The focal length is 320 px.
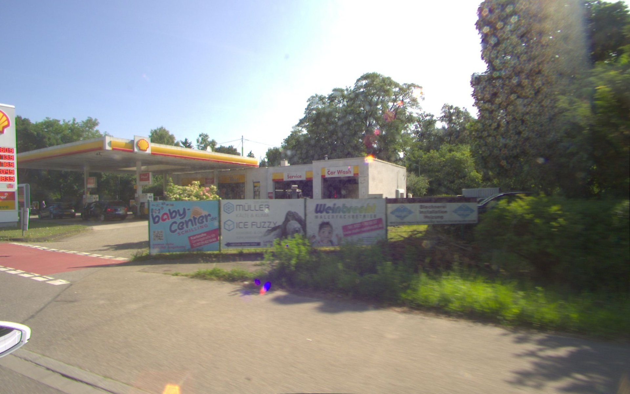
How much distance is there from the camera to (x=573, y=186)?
12123 millimetres

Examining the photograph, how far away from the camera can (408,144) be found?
57.6m

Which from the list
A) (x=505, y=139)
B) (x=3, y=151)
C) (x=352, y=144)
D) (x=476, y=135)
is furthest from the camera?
(x=352, y=144)

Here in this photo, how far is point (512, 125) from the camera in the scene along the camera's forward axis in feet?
37.3

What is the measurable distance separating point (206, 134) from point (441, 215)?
46.9 m

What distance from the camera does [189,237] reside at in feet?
30.1

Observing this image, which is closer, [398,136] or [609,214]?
[609,214]

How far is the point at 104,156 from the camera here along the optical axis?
2505cm

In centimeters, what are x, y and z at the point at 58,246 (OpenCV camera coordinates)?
(-947, 154, 1190)

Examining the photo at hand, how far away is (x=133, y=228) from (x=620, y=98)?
72.1 ft

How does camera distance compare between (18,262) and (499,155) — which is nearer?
(18,262)

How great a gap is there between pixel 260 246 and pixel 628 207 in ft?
26.3

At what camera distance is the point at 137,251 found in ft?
35.0

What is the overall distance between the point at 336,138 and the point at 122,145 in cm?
3393

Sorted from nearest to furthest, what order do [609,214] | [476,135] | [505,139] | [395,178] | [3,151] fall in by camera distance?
[609,214] < [505,139] < [476,135] < [3,151] < [395,178]

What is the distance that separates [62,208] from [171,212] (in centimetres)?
2799

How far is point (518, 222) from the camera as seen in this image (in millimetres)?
5810

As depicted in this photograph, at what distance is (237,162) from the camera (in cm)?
3149

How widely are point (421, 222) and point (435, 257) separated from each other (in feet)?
12.9

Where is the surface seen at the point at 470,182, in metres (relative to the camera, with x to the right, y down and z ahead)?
(29.50, -3.77, 61.31)

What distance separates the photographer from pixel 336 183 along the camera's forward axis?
2972 cm

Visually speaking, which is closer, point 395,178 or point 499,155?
point 499,155

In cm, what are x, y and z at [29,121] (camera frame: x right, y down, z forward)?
(-3854, -1061, 4347)
